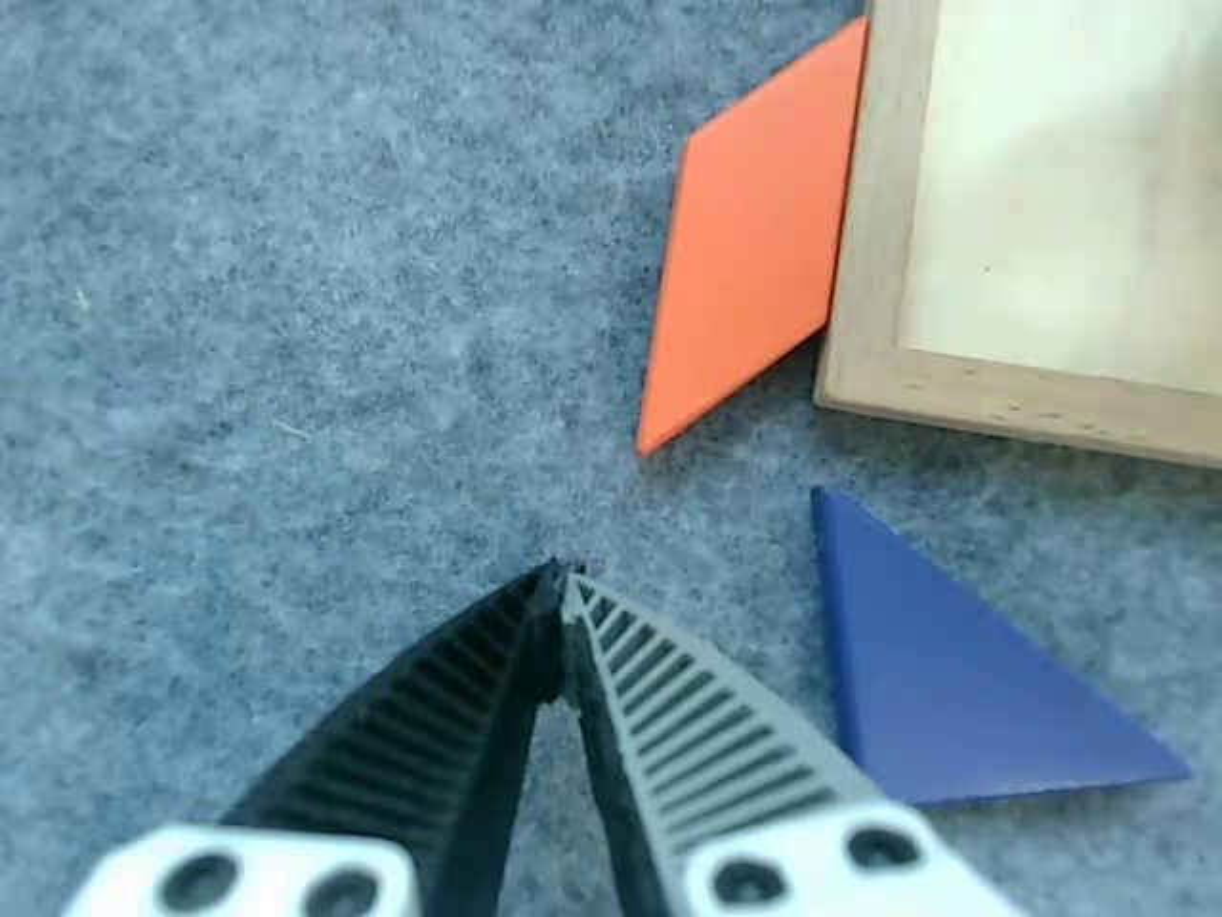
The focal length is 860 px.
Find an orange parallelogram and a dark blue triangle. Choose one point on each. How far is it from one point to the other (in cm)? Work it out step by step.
Orange parallelogram: pixel (753, 243), depth ≈ 12.5 cm
Dark blue triangle: pixel (957, 707), depth ≈ 12.0 cm
Offset across the image ≈ 7.1 cm
Depth offset = 12.5 - 12.0 = 0.5 cm
Distance = sqrt(offset across the image^2 + depth offset^2) = sqrt(7.1^2 + 0.5^2) = 7.1 cm
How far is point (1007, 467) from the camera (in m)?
0.131
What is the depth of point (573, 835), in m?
0.128
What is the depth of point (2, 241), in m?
0.137
